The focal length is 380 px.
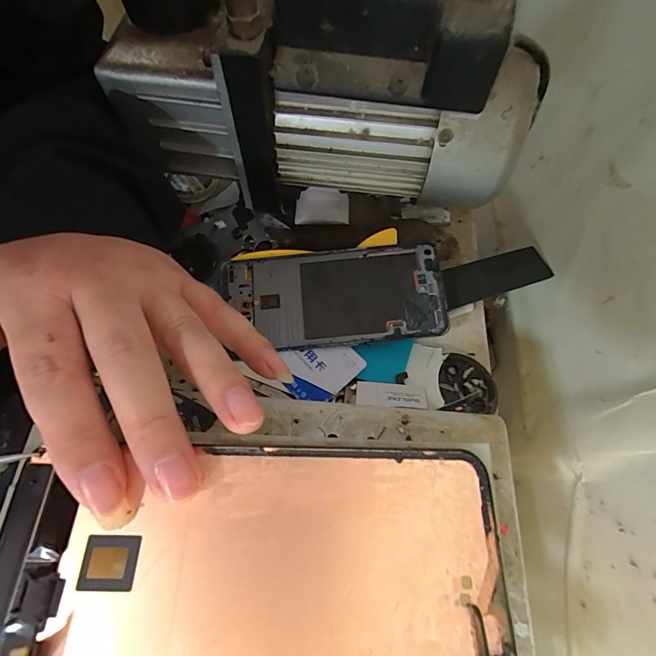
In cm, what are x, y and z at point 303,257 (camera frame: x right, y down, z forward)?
(-1.8, -5.4, 29.2)

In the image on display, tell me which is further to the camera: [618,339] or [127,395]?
[618,339]

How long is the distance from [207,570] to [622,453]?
0.249 metres

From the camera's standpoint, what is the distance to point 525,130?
9.31 inches

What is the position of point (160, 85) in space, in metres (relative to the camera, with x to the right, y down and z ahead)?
(-0.103, -0.149, 0.234)

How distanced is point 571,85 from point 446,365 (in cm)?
26.8

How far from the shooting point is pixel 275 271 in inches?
11.42

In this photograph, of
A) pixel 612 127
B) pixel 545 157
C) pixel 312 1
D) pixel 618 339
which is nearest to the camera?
pixel 312 1

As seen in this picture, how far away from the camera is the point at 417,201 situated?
0.988ft

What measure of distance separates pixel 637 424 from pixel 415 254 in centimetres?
17.5

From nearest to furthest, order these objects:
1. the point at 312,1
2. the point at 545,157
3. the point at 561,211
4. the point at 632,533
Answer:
1. the point at 312,1
2. the point at 632,533
3. the point at 561,211
4. the point at 545,157

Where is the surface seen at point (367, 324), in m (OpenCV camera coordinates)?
(0.028, -0.002, 0.274)

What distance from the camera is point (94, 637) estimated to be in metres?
0.114

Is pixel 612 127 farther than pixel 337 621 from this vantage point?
Yes

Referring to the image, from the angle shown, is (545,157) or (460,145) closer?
(460,145)

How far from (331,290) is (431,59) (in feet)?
0.509

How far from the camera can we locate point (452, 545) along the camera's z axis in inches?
4.99

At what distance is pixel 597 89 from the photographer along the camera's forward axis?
0.321 meters

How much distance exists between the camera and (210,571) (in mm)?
122

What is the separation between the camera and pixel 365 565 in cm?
12.3

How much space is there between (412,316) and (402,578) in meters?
0.181

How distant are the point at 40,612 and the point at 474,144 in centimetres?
30.1

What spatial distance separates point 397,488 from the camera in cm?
13.4
